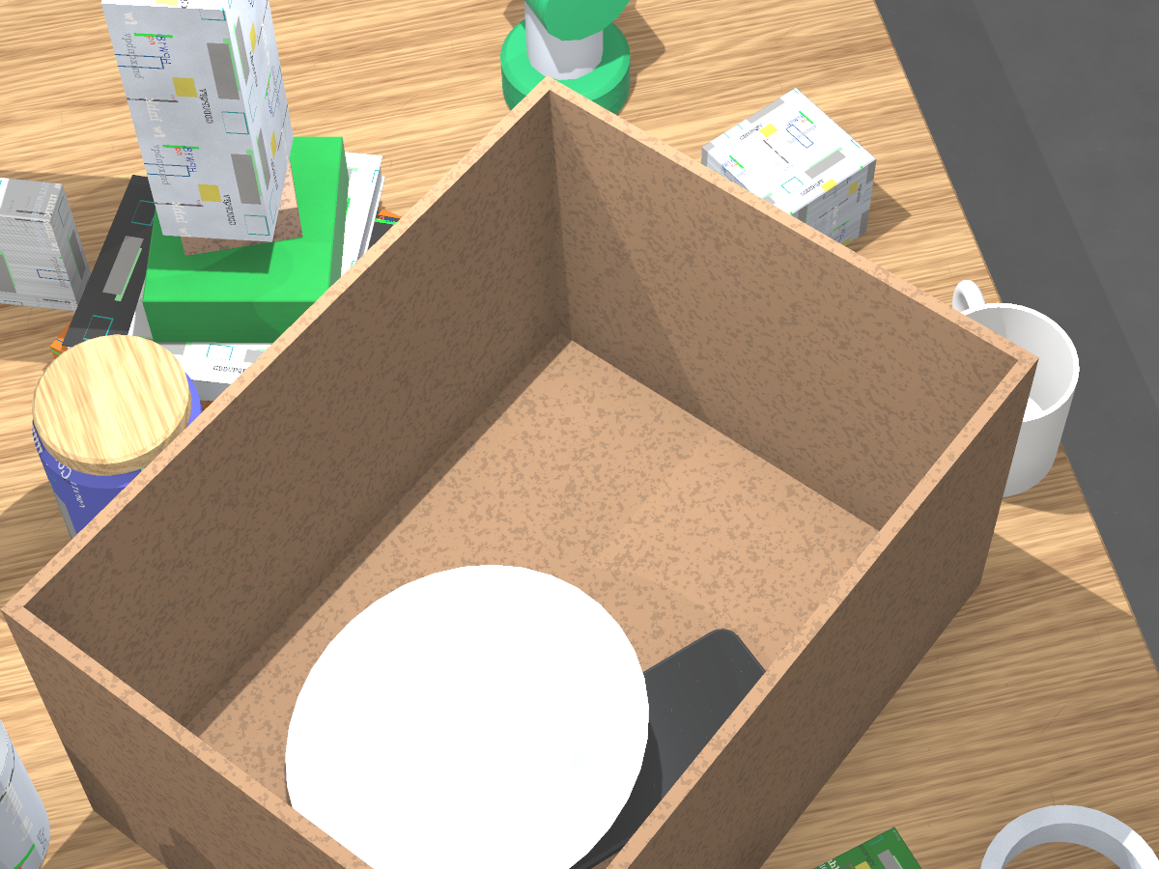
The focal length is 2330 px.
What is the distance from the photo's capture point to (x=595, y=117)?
1.206 meters

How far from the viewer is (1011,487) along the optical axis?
4.348 feet

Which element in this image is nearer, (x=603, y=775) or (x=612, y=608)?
(x=603, y=775)

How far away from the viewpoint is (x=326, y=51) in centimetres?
152.8

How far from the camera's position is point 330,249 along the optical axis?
1313 millimetres

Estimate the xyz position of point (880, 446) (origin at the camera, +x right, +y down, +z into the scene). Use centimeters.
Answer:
(16.2, 0.7, 125.4)

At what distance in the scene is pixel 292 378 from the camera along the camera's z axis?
1149 millimetres

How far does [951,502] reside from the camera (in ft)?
3.700

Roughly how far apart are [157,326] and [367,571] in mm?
182

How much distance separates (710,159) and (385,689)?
375 mm

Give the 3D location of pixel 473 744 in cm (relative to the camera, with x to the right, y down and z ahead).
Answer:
(-5.6, 16.4, 123.1)

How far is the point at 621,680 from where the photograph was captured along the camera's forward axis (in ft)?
3.995

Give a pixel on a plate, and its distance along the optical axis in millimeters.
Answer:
(470,725), 1237 millimeters

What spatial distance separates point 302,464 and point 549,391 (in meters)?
0.212

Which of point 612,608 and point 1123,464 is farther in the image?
point 1123,464

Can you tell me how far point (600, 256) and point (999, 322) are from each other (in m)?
0.230

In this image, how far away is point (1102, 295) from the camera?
2517mm

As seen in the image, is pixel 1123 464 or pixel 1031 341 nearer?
pixel 1031 341
